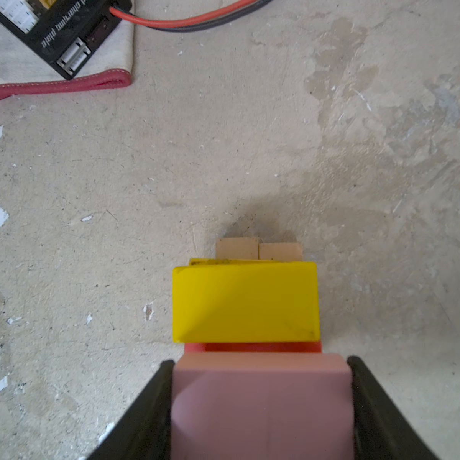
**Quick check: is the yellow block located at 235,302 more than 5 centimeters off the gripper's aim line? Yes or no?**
no

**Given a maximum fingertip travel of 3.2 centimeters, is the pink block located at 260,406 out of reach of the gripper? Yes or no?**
no

